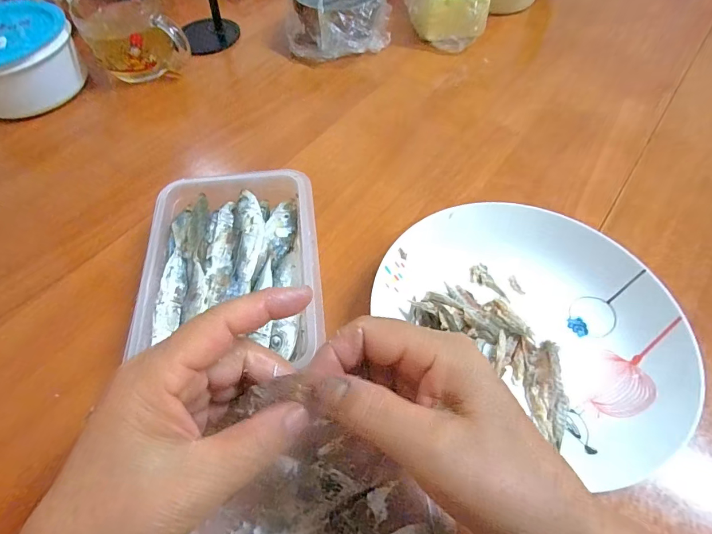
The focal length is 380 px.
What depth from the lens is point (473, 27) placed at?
507mm

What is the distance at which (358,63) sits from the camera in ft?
1.68

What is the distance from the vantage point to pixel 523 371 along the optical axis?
0.28 metres

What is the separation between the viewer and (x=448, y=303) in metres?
0.29

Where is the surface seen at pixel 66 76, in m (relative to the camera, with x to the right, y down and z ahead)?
(-0.366, -0.240, 0.446)

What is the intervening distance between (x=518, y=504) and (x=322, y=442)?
0.439 feet

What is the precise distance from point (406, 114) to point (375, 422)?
0.38 meters

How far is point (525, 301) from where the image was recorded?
1.044 ft

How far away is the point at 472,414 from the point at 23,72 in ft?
1.88

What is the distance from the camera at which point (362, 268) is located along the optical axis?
13.14 inches

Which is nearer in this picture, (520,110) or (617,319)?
(617,319)

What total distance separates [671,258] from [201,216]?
39.1 cm

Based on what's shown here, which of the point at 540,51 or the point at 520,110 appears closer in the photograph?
the point at 520,110

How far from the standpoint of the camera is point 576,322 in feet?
1.01

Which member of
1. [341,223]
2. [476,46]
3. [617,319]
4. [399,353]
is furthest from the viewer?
[476,46]

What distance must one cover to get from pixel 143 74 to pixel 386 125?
32.0 centimetres

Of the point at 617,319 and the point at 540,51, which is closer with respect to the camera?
the point at 617,319

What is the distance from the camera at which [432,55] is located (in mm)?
521

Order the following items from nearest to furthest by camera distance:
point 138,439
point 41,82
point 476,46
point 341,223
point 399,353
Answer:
point 138,439, point 399,353, point 341,223, point 41,82, point 476,46

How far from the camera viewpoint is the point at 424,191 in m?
0.38

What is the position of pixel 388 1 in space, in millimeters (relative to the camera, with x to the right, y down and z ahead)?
(41, -366, 530)

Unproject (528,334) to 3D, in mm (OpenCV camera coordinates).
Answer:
(122, 49, 292)

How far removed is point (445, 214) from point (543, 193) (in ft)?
0.40
